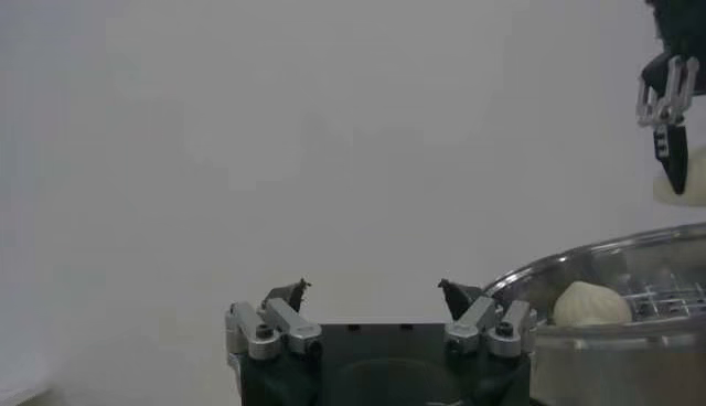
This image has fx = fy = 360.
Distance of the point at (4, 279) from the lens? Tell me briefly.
About 58.1 cm.
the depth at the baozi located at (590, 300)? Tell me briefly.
About 39.6 cm.
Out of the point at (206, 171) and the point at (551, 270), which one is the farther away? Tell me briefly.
It's the point at (206, 171).
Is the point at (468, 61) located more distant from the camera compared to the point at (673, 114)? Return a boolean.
true
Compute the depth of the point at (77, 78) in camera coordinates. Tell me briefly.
Around 58.4 cm.
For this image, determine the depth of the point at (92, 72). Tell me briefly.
Roughly 58.5 cm.
